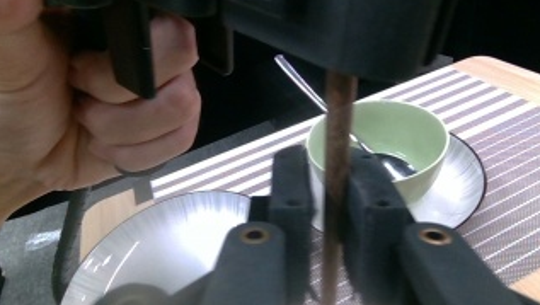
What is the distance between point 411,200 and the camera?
298 millimetres

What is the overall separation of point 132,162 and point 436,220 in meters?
0.271

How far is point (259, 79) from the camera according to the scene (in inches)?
54.58

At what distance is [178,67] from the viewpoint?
13.3 cm

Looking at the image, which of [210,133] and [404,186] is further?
[210,133]

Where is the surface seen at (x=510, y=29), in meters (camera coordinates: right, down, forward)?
(0.866, -0.443, 1.283)

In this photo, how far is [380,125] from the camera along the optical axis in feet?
1.210

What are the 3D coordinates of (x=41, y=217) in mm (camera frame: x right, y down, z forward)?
(-929, 265, 1551)

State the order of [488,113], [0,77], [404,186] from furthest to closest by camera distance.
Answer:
1. [488,113]
2. [404,186]
3. [0,77]

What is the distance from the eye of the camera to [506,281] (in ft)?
0.860

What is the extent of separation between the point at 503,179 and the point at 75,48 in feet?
1.190

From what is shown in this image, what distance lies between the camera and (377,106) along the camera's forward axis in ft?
1.199

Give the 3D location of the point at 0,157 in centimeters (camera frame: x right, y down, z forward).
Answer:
(-10.8, 0.2, 15.4)

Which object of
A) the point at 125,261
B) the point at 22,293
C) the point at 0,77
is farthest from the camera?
the point at 22,293

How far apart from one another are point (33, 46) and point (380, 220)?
0.115 metres

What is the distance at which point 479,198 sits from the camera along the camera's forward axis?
0.289 meters

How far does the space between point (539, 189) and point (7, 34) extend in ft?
1.278

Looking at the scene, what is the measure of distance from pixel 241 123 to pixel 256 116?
68 millimetres

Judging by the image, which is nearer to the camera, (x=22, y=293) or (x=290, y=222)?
(x=290, y=222)

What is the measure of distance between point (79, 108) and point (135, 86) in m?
0.046

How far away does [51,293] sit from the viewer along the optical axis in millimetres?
1211

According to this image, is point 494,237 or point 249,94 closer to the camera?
point 494,237

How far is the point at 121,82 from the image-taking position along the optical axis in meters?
0.119
